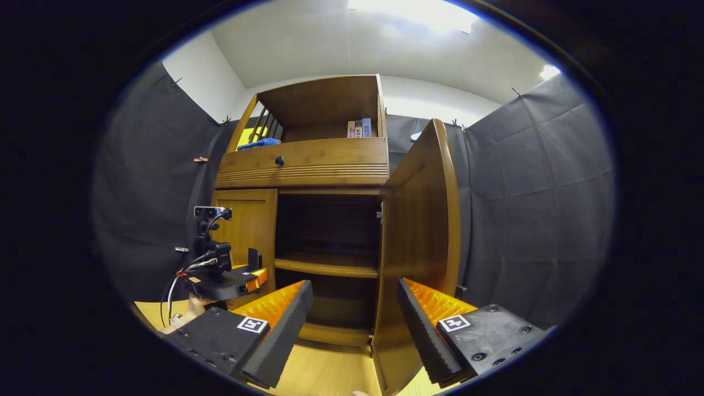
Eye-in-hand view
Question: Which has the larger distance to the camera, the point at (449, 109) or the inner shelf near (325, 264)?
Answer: The point at (449, 109)

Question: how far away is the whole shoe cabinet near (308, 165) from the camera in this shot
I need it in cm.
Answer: 45.4 cm

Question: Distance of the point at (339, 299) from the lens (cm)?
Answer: 69.6 cm

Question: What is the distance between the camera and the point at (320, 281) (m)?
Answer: 0.722 m

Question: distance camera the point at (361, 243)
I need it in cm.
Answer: 74.4 cm

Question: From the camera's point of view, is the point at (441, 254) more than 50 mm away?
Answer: Yes

